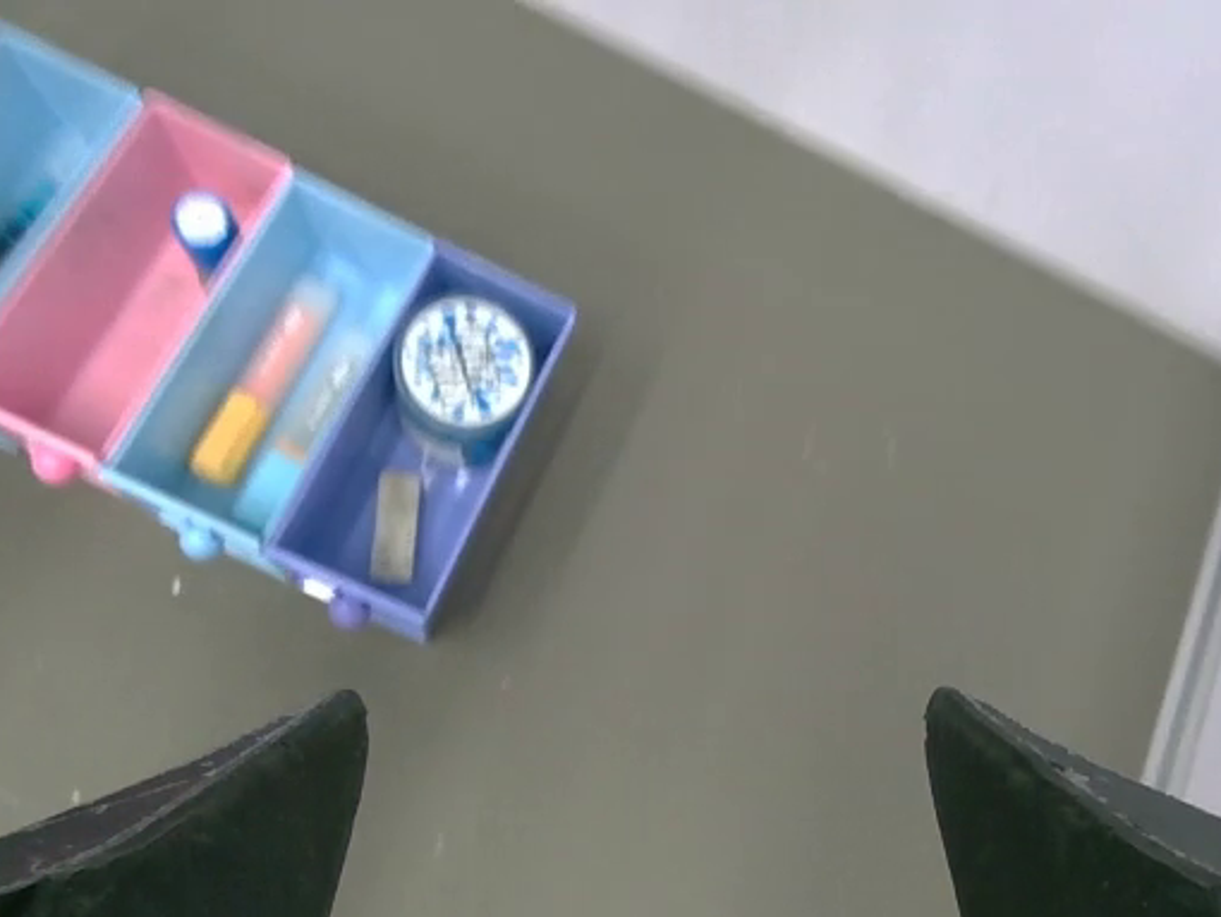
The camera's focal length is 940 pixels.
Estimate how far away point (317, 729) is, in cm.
12.7
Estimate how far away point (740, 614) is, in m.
0.51
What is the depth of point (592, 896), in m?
0.47
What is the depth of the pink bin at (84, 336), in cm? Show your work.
Physical size ≈ 17.2 cm
Edge pixels: (12, 435), (231, 130)
Size in the image = √((231 - 12)² + (435 - 130)²) = 375 px
Distance from the camera = focal length × physical size / size in the image = 940 × 17.2 / 375 = 43.1 cm
